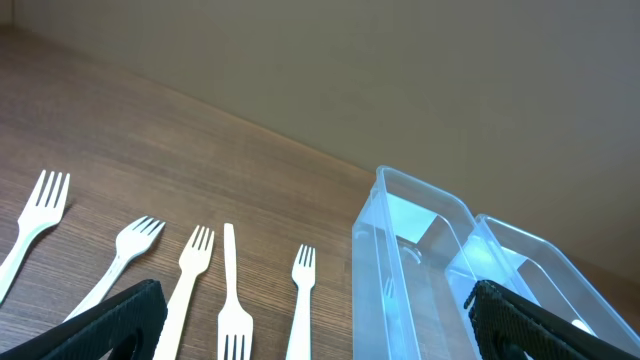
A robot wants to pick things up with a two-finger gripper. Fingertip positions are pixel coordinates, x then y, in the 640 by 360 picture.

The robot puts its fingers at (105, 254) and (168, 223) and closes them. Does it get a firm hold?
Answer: No

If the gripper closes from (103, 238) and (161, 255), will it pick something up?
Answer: Yes

